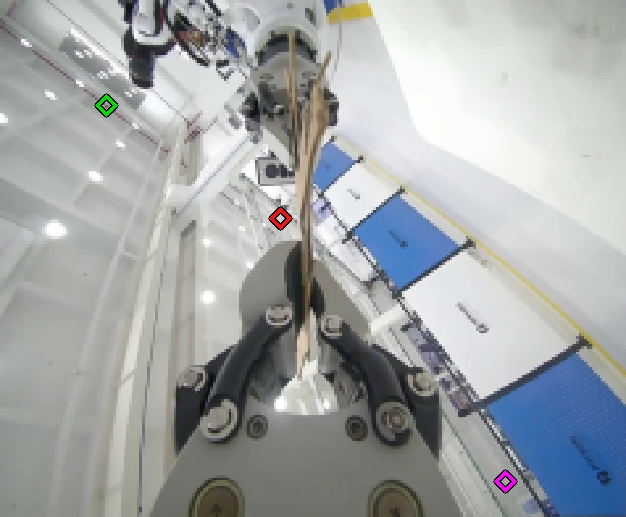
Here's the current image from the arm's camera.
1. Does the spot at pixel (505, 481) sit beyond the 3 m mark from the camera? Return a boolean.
true
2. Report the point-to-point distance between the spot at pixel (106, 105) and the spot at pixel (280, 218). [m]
5.61 m
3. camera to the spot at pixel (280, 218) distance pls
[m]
8.14 m
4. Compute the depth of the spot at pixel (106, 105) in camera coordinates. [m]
5.68 m
